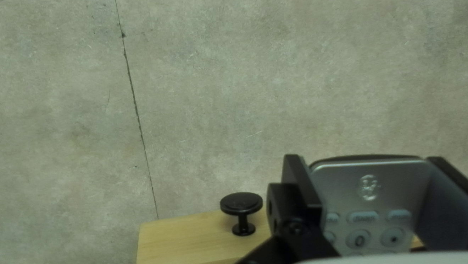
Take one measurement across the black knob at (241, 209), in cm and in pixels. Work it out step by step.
True span ≈ 3.1 cm
Endpoints: (241, 192), (241, 236)
Span in pixels = 236 − 192 = 44 px
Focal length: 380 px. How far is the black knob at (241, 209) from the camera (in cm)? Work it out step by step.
Depth = focal length × true span / span in pixels = 380 × 3.1 / 44 = 26.8 cm
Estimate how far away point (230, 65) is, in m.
0.35
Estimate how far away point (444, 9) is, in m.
0.36
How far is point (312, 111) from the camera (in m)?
0.38
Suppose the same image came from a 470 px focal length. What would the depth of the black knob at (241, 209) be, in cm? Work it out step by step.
Depth = focal length × true span / span in pixels = 470 × 3.1 / 44 = 33.1 cm
